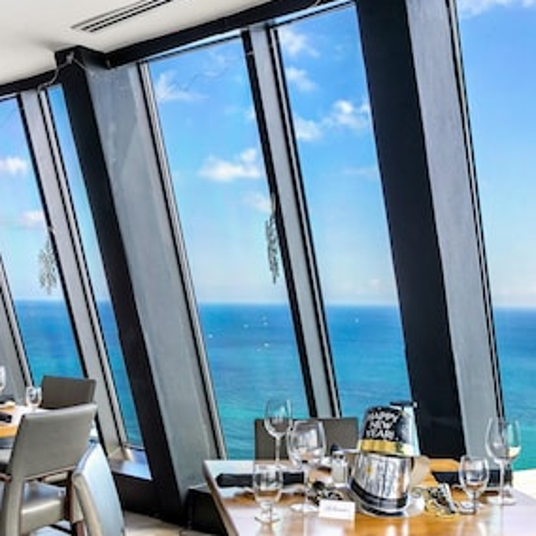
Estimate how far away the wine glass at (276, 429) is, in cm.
249.2
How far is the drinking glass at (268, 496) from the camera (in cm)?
203.7
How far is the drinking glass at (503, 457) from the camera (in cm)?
230.9
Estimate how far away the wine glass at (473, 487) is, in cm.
210.5
